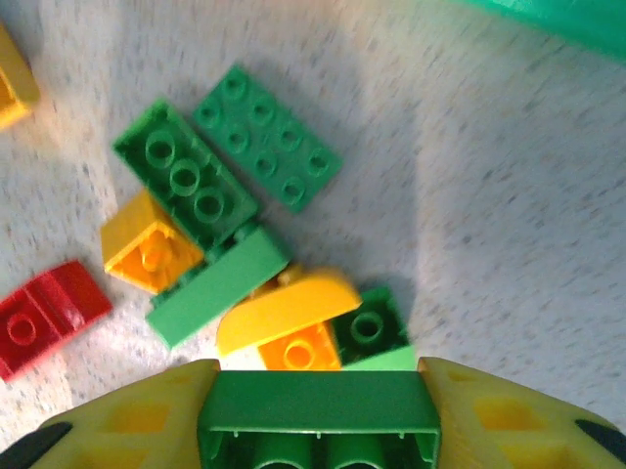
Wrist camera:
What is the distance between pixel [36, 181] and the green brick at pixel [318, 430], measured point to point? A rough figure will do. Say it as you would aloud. Eight inches
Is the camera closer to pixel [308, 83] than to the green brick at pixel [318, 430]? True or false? False
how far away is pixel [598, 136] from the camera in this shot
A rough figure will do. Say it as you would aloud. Seven inches
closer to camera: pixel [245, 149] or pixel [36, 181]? Pixel [245, 149]
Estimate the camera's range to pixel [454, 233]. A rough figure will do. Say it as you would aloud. Seven inches
